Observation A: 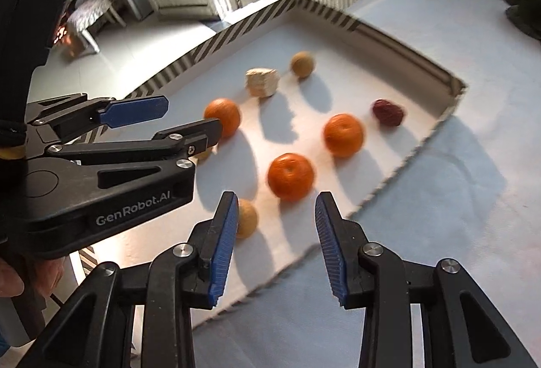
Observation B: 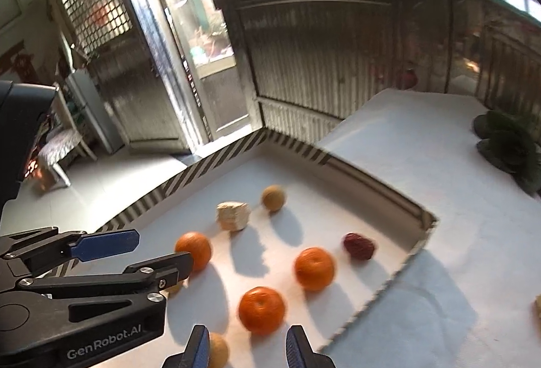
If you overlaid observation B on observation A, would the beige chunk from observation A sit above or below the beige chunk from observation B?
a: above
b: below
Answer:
a: above
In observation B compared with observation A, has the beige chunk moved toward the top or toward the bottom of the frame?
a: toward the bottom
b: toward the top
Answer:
a: toward the bottom
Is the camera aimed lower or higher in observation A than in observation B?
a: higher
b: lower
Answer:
b: lower
